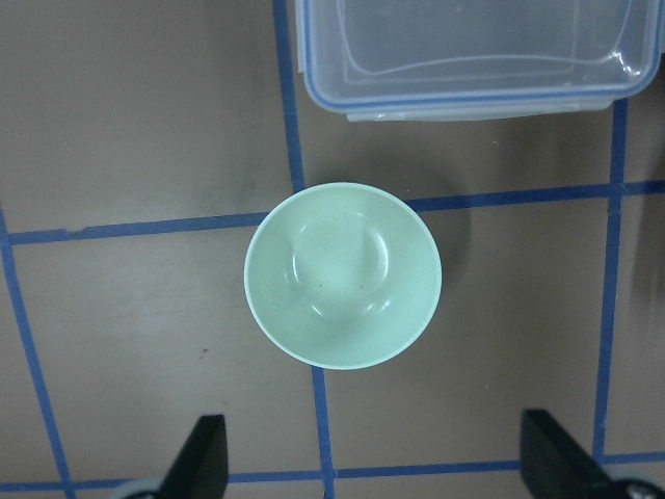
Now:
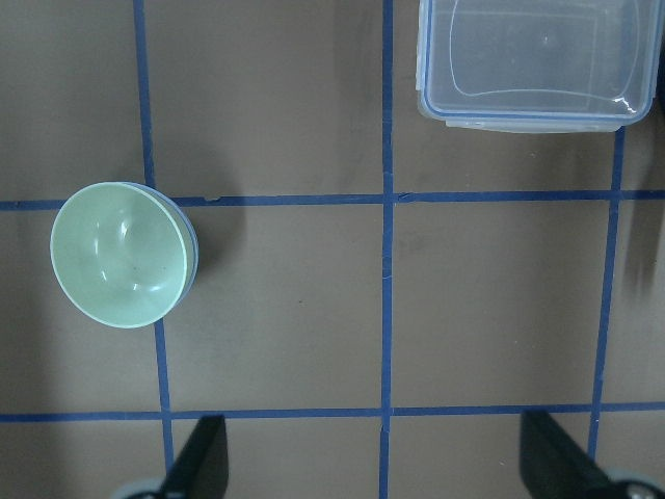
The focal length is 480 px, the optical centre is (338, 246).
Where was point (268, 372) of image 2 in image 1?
[179, 435]
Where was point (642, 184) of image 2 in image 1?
[655, 173]
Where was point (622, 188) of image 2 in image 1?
[626, 180]
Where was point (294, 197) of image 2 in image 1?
[179, 221]
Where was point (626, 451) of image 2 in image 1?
out of view
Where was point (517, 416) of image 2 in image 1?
[495, 474]
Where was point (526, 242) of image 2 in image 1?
[493, 261]
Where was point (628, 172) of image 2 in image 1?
[633, 156]
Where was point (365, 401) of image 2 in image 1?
[300, 463]
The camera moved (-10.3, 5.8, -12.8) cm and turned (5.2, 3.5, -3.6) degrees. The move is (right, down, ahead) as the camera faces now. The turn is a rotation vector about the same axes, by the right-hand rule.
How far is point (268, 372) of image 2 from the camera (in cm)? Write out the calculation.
Match in image 1: (179, 435)
Lens distortion: small
Corrected for the turn = (179, 435) rotated by (-5.2, -3.5, 3.6) degrees = (125, 480)
Disparity in x = 125 - 268 = -143 px
Pixels from centre = 125 - 338 = -213 px
Depth = (focal length * move right - pixels from centre * move ahead) / disparity = (480 * (-10.3) - (-213) * (-12.8)) / (-143) = (-4944 - 2726.4) / (-143) = -7670.4 / (-143) = 53.6 cm
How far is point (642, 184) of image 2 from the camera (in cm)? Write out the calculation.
Match in image 1: (655, 173)
Lens distortion: small
Corrected for the turn = (655, 173) rotated by (-5.2, -3.5, 3.6) degrees = (615, 237)
Disparity in y = 237 - 184 = 53 px
Pixels from centre = 237 - 246 = -9 px
Depth = (focal length * move down - pixels from centre * move ahead) / disparity = (480 * 5.8 - (-9) * (-12.8)) / 53 = (2784 - 115.2) / 53 = 2668.8 / 53 = 50.4 cm
